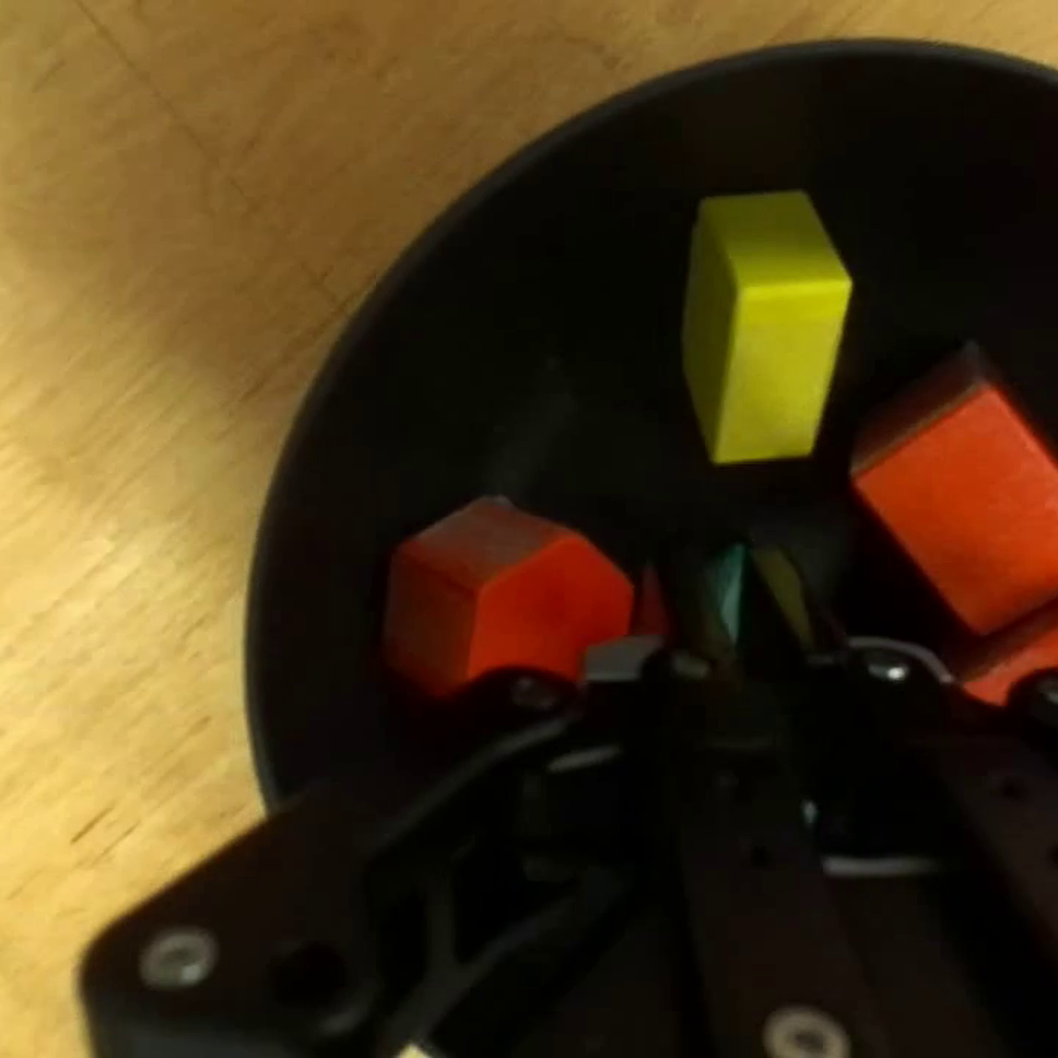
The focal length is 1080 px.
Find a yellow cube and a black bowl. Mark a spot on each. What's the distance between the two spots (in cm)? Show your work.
Yellow cube: at (772, 288), depth ~ 16.2 cm
Black bowl: at (1046, 232), depth ~ 17.3 cm
Difference in the image plane ~ 4.8 cm
Depth difference = 17.3 - 16.2 = 1.1 cm
Distance = sqrt(difference in the image plane**2 + depth difference**2) = sqrt(4.8**2 + 1.1**2) = 4.9 cm
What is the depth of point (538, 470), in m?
0.21
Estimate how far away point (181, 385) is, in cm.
20.5
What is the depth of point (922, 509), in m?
0.18
